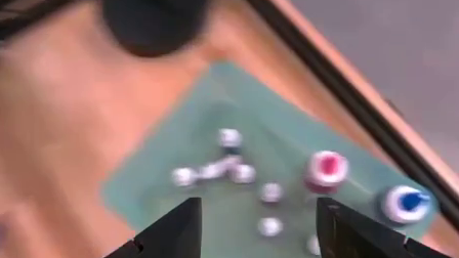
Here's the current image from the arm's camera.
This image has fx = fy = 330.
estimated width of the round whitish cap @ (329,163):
3.0cm
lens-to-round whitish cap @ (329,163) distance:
26.8cm
